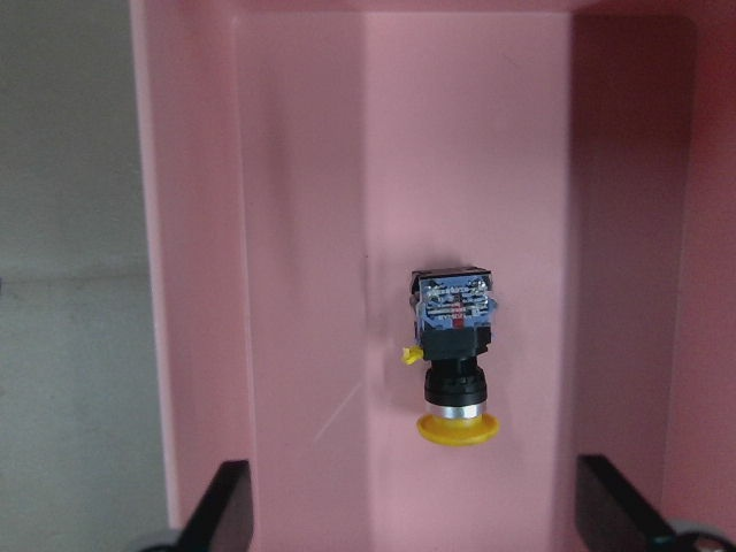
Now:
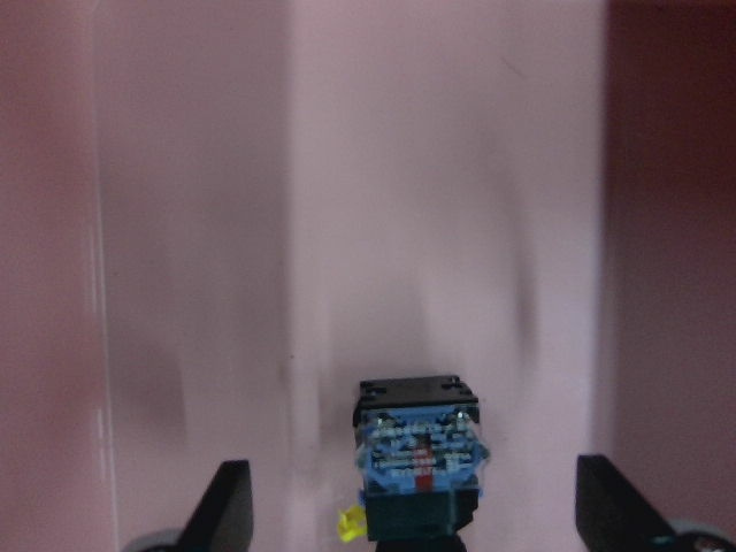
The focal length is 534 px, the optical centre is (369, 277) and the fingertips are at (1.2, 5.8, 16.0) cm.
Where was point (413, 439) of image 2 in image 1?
[451, 297]
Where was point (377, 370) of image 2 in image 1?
[422, 266]
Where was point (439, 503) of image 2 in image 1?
[468, 335]
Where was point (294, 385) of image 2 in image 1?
[368, 275]
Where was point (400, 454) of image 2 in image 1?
[443, 306]
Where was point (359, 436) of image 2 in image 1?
[417, 297]
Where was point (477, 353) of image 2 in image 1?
[487, 253]
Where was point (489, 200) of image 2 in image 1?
[494, 150]
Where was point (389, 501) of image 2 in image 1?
[436, 335]
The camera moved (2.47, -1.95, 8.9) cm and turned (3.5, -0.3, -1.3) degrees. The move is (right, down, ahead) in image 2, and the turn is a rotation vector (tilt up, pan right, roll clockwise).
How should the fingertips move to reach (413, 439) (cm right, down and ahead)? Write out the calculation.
Match in image 1: (451, 297)
Lens distortion: small
With the camera's turn undone = (451, 297) rotated by (-3.5, 0.3, 1.3) degrees = (453, 332)
Shift in y = 332 − 439 = -107 px
Pixels from centre = 332 − 277 = 55 px
Depth = (focal length × move down − pixels from centre × move ahead) / shift = (534 × (-1.95) − 55 × 8.9) / (-107) = (-1041.3 − 489.5) / (-107) = -1530.8 / (-107) = 14.3 cm
Right of the camera = (x − centre x) × depth / focal length = (413 − 369) × 14.3 / 534 = 1.2 cm
Down from the camera = (y − centre y) × depth / focal length = (439 − 277) × 14.3 / 534 = 4.3 cm
Offset = (right, down, depth) − fingertips = (1.2, 4.3, 14.3) − (1.2, 5.8, 16.0) = (0.0, -1.5, -1.7) cm
Between the fingers? maybe
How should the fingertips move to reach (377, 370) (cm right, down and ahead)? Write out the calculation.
Match in image 1: (422, 266)
Lens distortion: small
With the camera's turn undone = (422, 266) rotated by (-3.5, 0.3, 1.3) degrees = (425, 300)
Shift in y = 300 − 370 = -70 px
Pixels from centre = 300 − 277 = 23 px
Depth = (focal length × move down − pixels from centre × move ahead) / shift = (534 × (-1.95) − 23 × 8.9) / (-70) = (-1041.3 − 204.7) / (-70) = -1246 / (-70) = 17.8 cm
Right of the camera = (x − centre x) × depth / focal length = (377 − 369) × 17.8 / 534 = 0.3 cm
Down from the camera = (y − centre y) × depth / focal length = (370 − 277) × 17.8 / 534 = 3.1 cm
Offset = (right, down, depth) − fingertips = (0.3, 3.1, 17.8) − (1.2, 5.8, 16.0) = (-0.9, -2.7, 1.8) cm
Between the fingers? no
